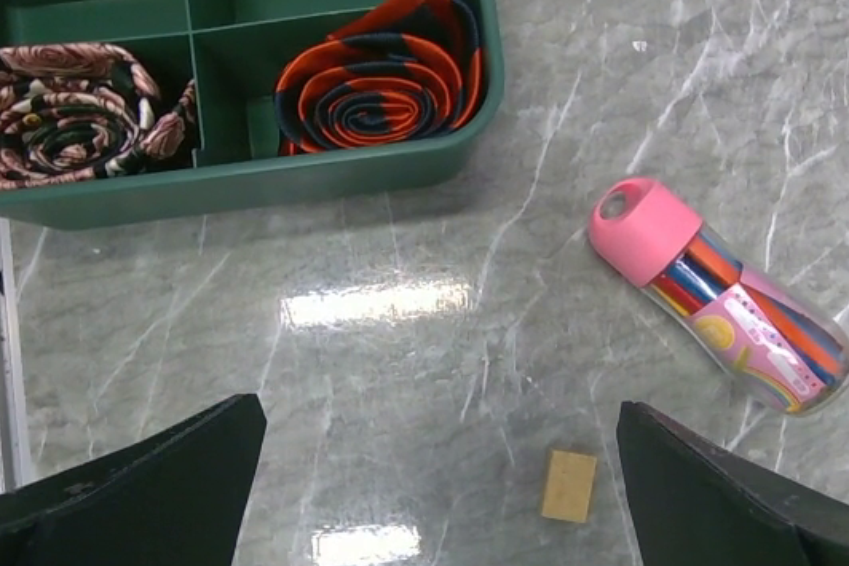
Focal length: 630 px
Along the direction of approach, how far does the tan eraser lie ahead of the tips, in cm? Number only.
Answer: 6.0
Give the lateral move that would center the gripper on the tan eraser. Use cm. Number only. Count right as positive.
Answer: 5.6
